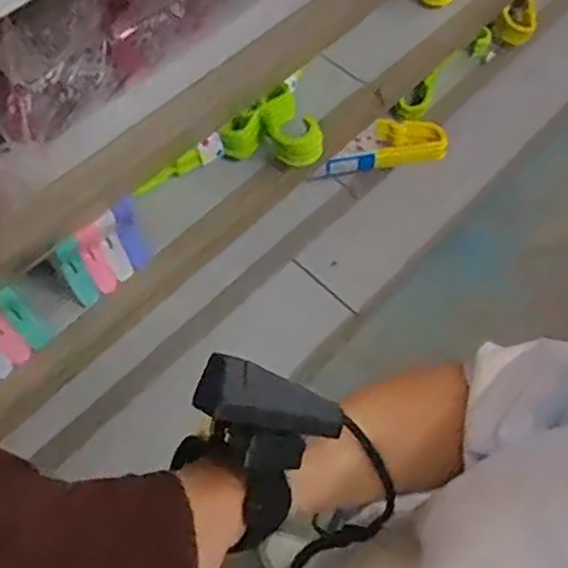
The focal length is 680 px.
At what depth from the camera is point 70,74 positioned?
0.55m

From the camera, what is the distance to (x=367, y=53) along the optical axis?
1248 mm

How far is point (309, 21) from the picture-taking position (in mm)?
745

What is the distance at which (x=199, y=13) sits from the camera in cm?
62.0

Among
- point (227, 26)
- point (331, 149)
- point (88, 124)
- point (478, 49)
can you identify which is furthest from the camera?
point (478, 49)

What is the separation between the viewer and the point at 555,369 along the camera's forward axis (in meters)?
0.36

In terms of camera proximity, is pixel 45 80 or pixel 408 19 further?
pixel 408 19

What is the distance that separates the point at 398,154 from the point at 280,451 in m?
0.91

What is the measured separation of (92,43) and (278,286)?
0.96 m

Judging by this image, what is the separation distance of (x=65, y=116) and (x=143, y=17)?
0.353 ft

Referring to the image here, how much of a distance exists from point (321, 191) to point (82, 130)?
60.5cm

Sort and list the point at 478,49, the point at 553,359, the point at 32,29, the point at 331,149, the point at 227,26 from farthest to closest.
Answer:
the point at 478,49 > the point at 331,149 > the point at 227,26 > the point at 32,29 > the point at 553,359

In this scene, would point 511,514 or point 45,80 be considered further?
point 45,80

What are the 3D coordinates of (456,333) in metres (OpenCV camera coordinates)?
(0.539, 0.152, 2.156)

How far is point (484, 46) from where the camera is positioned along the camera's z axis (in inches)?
52.24

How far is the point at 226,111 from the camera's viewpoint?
840 mm

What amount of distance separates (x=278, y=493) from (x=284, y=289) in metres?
1.15

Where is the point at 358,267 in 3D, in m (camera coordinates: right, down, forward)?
(0.227, -0.053, 2.096)

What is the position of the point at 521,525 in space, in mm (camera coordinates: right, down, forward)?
(99, 100, 291)

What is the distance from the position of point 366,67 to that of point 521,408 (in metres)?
1.03

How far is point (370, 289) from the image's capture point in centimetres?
209.9

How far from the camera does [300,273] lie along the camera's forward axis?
4.954ft

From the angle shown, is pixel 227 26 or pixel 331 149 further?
pixel 331 149
